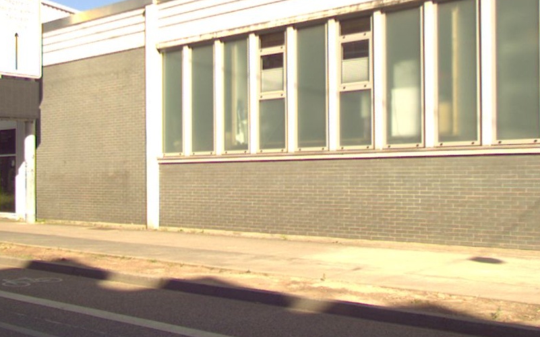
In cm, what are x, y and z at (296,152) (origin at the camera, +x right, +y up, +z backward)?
(54, 32, -1432)

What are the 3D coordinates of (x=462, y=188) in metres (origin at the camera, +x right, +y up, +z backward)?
(3.36, -0.34, -12.19)

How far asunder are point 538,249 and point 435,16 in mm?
4352

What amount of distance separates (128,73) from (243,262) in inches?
318

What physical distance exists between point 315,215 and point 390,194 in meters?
1.73

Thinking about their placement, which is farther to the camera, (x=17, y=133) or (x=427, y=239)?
(x=17, y=133)

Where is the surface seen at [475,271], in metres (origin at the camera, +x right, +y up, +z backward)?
(2.97, -1.46, -10.10)

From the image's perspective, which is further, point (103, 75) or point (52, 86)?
point (52, 86)

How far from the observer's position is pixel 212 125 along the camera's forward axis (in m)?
15.7

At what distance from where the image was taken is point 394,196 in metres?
13.0

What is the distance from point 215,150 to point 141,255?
399 cm

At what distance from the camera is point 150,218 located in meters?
16.7

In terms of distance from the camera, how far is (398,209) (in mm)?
12892

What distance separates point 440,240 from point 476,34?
3.60 m

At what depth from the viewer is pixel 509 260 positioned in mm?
11266

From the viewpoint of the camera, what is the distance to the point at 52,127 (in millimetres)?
19507

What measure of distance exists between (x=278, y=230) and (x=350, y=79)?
3.48 meters

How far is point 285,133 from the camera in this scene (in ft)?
47.7

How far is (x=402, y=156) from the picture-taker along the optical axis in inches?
505

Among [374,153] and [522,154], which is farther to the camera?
[374,153]

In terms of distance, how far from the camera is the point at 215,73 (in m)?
15.7

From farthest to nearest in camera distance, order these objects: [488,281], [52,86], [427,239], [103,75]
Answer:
1. [52,86]
2. [103,75]
3. [427,239]
4. [488,281]

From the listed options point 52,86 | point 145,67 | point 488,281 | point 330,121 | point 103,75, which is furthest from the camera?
point 52,86
